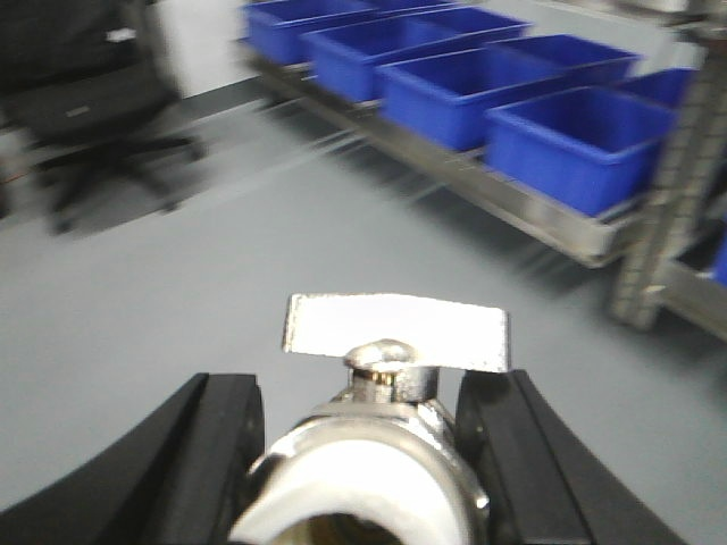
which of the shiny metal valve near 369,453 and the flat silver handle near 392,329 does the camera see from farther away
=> flat silver handle
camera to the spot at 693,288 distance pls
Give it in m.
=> 1.221
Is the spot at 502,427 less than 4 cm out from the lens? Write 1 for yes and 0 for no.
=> 0
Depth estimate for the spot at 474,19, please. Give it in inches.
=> 89.8
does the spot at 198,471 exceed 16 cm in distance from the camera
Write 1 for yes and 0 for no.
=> 0
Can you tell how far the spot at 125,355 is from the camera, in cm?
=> 152.6
